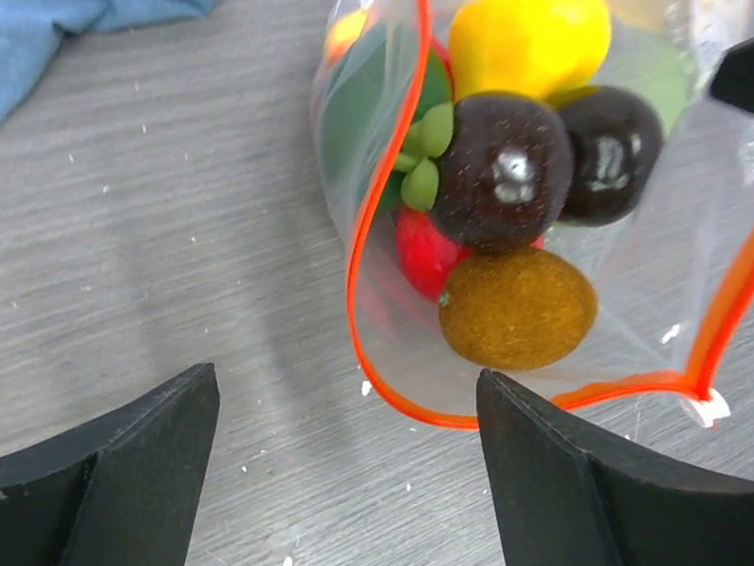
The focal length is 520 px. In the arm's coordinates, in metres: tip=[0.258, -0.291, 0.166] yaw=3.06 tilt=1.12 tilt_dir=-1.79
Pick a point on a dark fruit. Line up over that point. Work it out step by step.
Dark fruit: at (613, 126)
Going straight down, the gripper lands at: (273, 405)
Offset right in the image ≈ 0.122 m
Offset up in the image ≈ 0.115 m
Image right, in the arm's axes = (cos(yaw), sin(yaw)) = (cos(3.06), sin(3.06)) = (-0.997, 0.082)
Image up, in the arm's axes = (-sin(yaw), cos(yaw)) = (-0.082, -0.997)
Move = offset right × image right + offset up × image up = 0.122 × (-0.997, 0.082) + 0.115 × (-0.082, -0.997) = (-0.131, -0.105) m
New position = tip + move = (0.258, -0.291) + (-0.131, -0.105) = (0.127, -0.396) m
Length of the move = √((-0.131)² + (-0.105)²) = 0.168 m
Already lined up (within 0.02 m)? 0.168 ≥ 0.02, so no
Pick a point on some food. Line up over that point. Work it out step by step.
Food: at (516, 311)
Going straight down, the gripper lands at: (273, 405)
Offset right in the image ≈ 0.086 m
Offset up in the image ≈ 0.036 m
Image right, in the arm's axes = (cos(yaw), sin(yaw)) = (cos(3.06), sin(3.06)) = (-0.997, 0.082)
Image up, in the arm's axes = (-sin(yaw), cos(yaw)) = (-0.082, -0.997)
Move = offset right × image right + offset up × image up = 0.086 × (-0.997, 0.082) + 0.036 × (-0.082, -0.997) = (-0.089, -0.029) m
New position = tip + move = (0.258, -0.291) + (-0.089, -0.029) = (0.169, -0.320) m
Length of the move = √((-0.089)² + (-0.029)²) = 0.094 m
Already lined up (within 0.02 m)? 0.094 ≥ 0.02, so no
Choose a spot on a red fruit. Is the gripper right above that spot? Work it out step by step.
Red fruit: at (430, 257)
Going straight down, the gripper lands at: (273, 405)
Offset right in the image ≈ 0.067 m
Offset up in the image ≈ 0.074 m
Image right, in the arm's axes = (cos(yaw), sin(yaw)) = (cos(3.06), sin(3.06)) = (-0.997, 0.082)
Image up, in the arm's axes = (-sin(yaw), cos(yaw)) = (-0.082, -0.997)
Move = offset right × image right + offset up × image up = 0.067 × (-0.997, 0.082) + 0.074 × (-0.082, -0.997) = (-0.073, -0.068) m
New position = tip + move = (0.258, -0.291) + (-0.073, -0.068) = (0.185, -0.359) m
Length of the move = √((-0.073)² + (-0.068)²) = 0.100 m
Lined up (within 0.02 m)? 0.100 ≥ 0.02, so no
